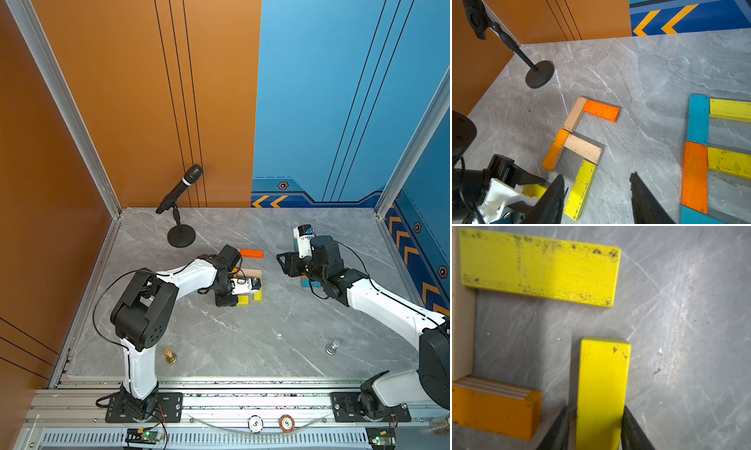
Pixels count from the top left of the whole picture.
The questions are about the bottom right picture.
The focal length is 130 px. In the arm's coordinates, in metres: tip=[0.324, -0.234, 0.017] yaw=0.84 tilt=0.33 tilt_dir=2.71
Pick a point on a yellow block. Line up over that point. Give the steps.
Yellow block: pixel (603, 386)
Spot straight below the gripper: (595, 413)
Offset right in the image ≈ 0.006 m
Offset up in the image ≈ 0.027 m
Image right, in the arm's axes = (cos(yaw), sin(yaw)) = (cos(0.84), sin(0.84)) = (0.667, 0.745)
Image up, in the arm's axes = (-sin(yaw), cos(yaw)) = (-0.745, 0.667)
Move = offset right * image right + offset up * image up = 0.006 * (0.667, 0.745) + 0.027 * (-0.745, 0.667) = (-0.016, 0.022) m
Goal = tip + move = (0.324, -0.234) + (-0.016, 0.022) = (0.308, -0.212) m
Distance to move = sqrt((-0.016)^2 + 0.022^2) = 0.027 m
Lined up to begin with (within 0.02 m)? 0.027 >= 0.02, so no
